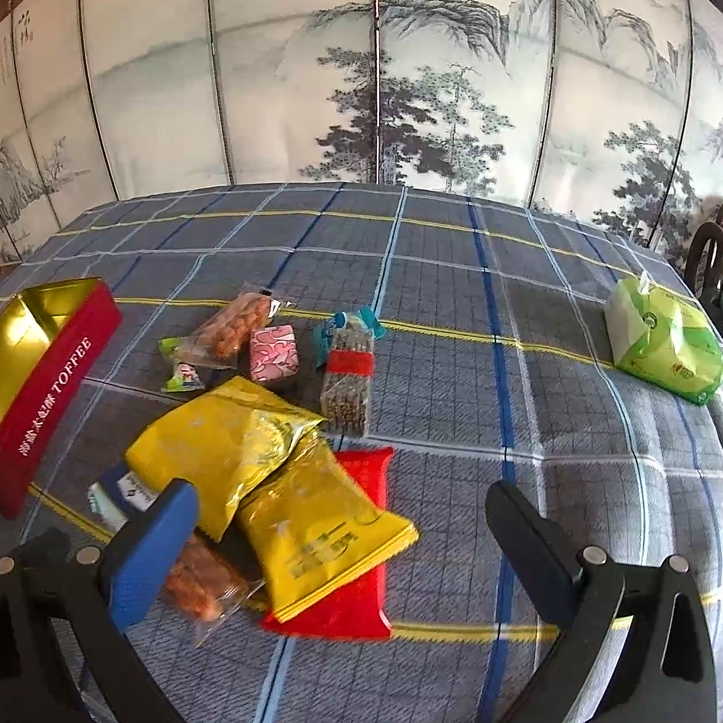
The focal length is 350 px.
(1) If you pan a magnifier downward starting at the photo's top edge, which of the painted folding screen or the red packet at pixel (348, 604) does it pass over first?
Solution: the painted folding screen
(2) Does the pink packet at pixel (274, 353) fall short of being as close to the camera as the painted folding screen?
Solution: no
